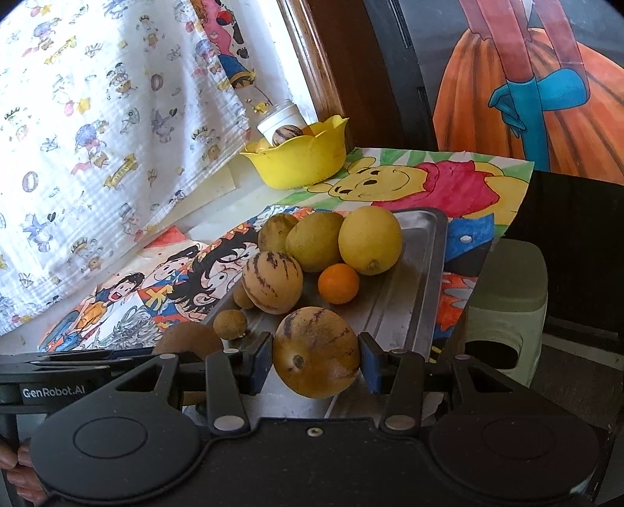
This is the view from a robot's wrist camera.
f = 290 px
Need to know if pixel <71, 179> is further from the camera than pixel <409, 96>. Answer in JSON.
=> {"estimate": false}
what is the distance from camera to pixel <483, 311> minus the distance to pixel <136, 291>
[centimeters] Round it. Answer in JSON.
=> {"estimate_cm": 12}
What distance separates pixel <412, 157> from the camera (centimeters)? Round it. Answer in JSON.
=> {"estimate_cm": 47}
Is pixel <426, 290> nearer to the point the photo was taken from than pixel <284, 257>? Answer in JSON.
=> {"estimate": true}
